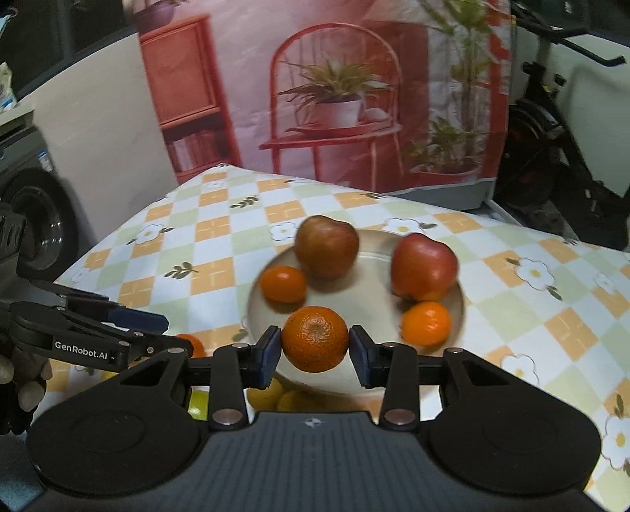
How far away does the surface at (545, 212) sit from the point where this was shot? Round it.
99 cm.
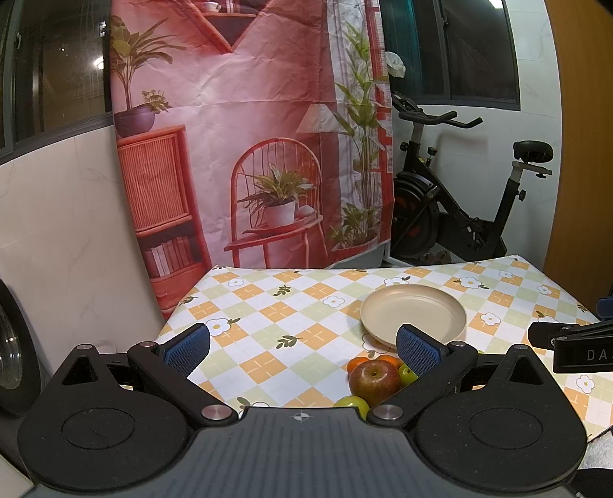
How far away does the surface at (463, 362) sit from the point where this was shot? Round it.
8 cm.
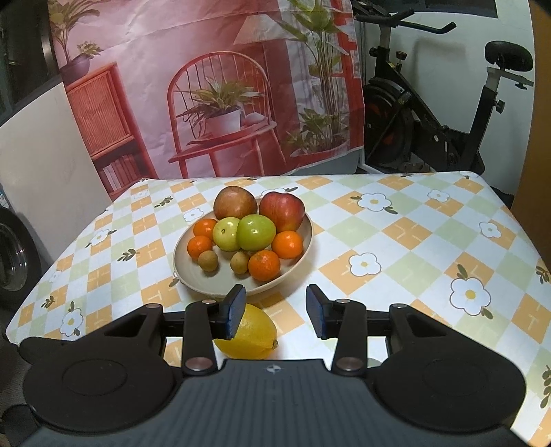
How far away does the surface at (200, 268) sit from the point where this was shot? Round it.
34 cm.
